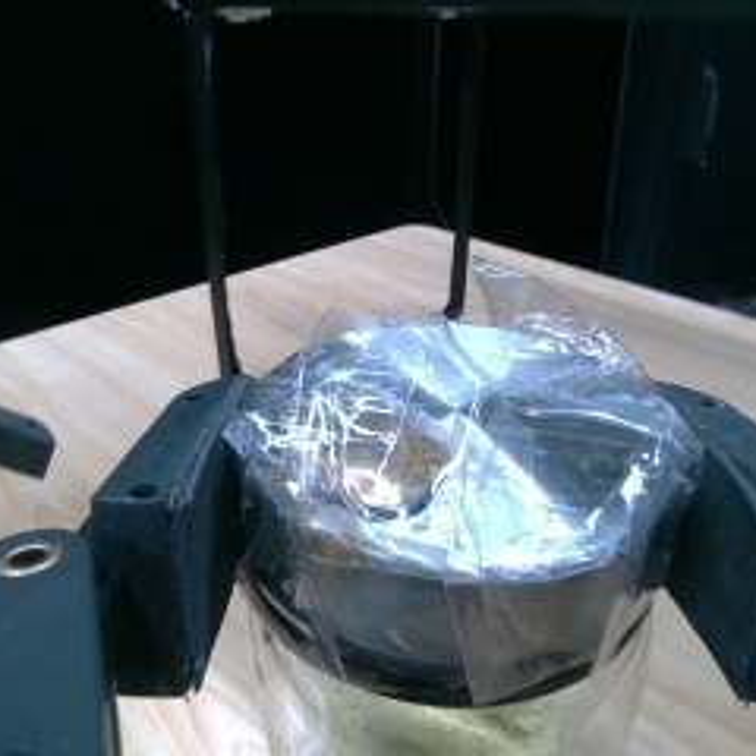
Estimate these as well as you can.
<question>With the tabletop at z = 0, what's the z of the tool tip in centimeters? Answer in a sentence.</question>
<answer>The drop is 14.2 cm.</answer>
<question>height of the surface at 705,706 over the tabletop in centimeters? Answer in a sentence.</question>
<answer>Its height is 0.0 cm.</answer>
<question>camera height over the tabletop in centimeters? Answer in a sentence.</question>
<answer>It's 20.2 cm up.</answer>
